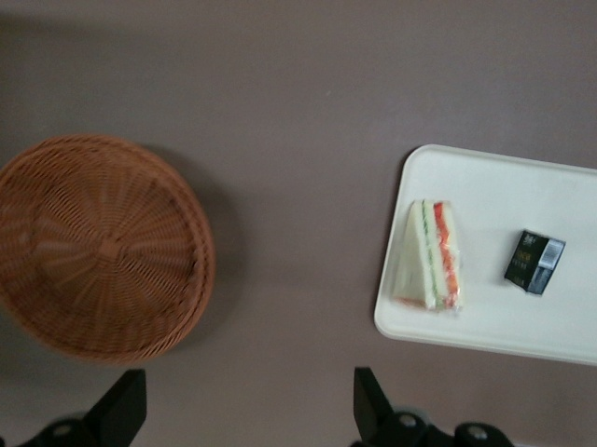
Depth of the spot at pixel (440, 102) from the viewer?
46.0 centimeters.

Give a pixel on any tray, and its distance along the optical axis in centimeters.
(522, 327), 50.8 centimeters

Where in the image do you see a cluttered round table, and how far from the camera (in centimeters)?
Cluttered round table not found.

